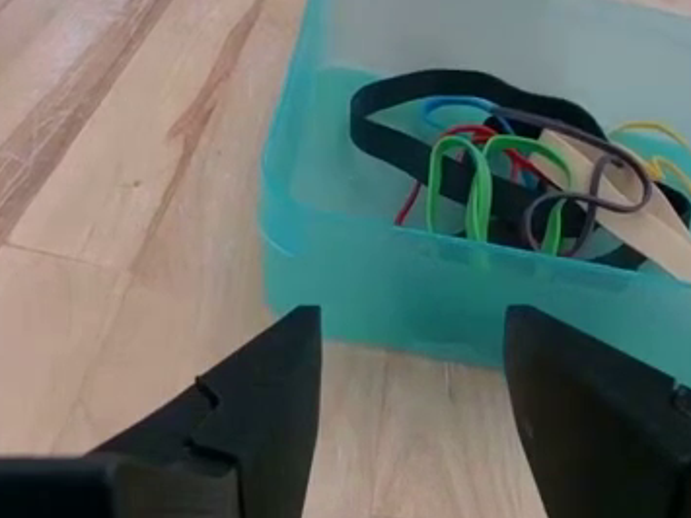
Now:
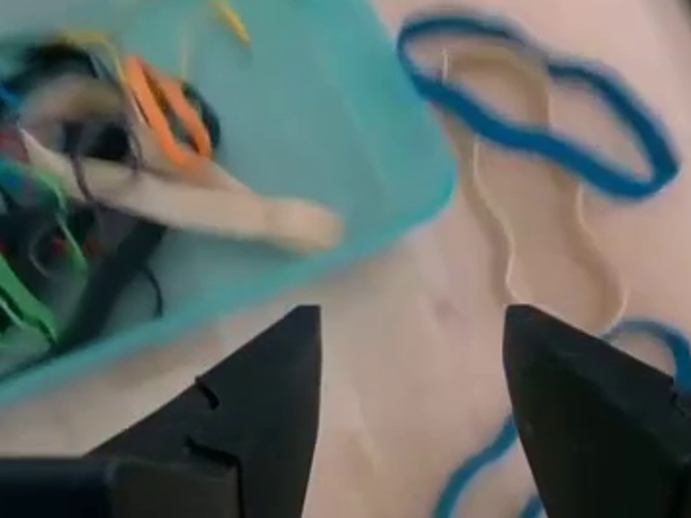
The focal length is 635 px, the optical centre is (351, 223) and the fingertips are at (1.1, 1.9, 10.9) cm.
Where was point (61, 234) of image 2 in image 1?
[554, 211]
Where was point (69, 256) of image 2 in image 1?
[549, 230]
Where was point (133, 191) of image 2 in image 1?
[627, 223]
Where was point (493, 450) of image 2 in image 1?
out of view
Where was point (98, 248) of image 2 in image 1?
[579, 254]
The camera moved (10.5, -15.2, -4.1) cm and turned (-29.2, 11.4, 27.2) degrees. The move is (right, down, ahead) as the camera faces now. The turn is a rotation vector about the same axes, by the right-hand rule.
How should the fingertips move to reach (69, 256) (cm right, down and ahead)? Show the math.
Match in image 1: (549, 230)
Lens distortion: small
With the camera's turn undone = (549, 230) rotated by (29.2, -11.4, -27.2) degrees = (336, -182)
Disparity in y = -182 - 256 = -438 px
Pixels from centre = -182 - 223 = -405 px
Depth = (focal length * move down - pixels from centre * move ahead) / disparity = (635 * (-15.2) - (-405) * (-4.1)) / (-438) = (-9652 - 1660.5) / (-438) = -11312.5 / (-438) = 25.8 cm
Right of the camera = (x - centre x) * depth / focal length = (69 - 351) * 25.8 / 635 = -11.5 cm
Down from the camera = (y - centre y) * depth / focal length = (256 - 223) * 25.8 / 635 = 1.3 cm
Offset = (right, down, depth) - fingertips = (-11.5, 1.3, 25.8) - (1.1, 1.9, 10.9) = (-12.6, -0.6, 14.9) cm
Would the fingertips close on that exact spot? no
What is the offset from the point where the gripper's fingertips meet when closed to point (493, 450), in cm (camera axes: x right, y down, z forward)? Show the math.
Match in image 1: out of view, so can't triangulate
Depth by eye ~ 27.1 cm
Right of the camera = (x - centre x) * depth / focal length = (493 - 351) * 27.1 / 635 = 6.1 cm
Down from the camera = (y - centre y) * depth / focal length = (450 - 223) * 27.1 / 635 = 9.7 cm
Offset = (right, down, depth) - fingertips = (6.1, 9.7, 27.1) - (1.1, 1.9, 10.9) = (5.0, 7.8, 16.2) cm
Would the fingertips close on that exact spot? no
